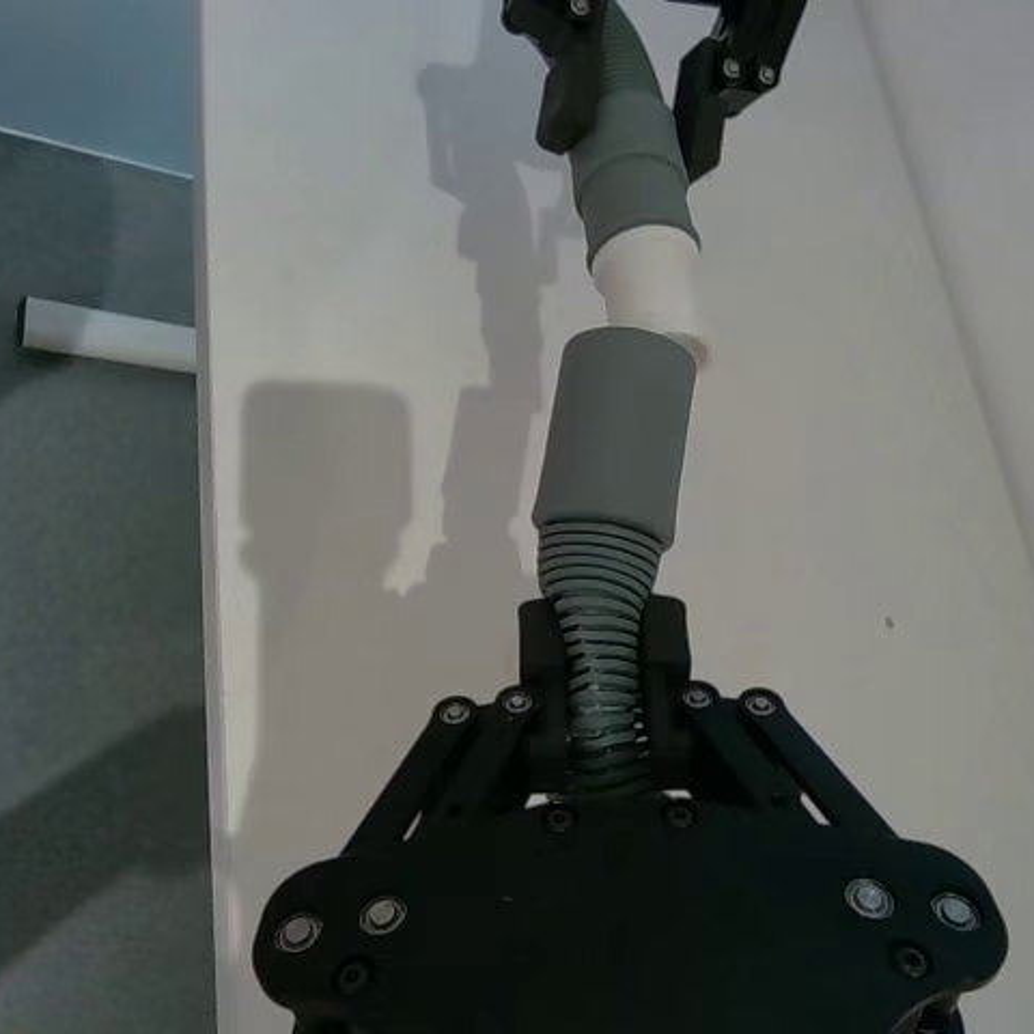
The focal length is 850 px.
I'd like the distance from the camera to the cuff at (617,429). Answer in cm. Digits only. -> 17.5
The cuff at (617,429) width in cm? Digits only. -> 2.8
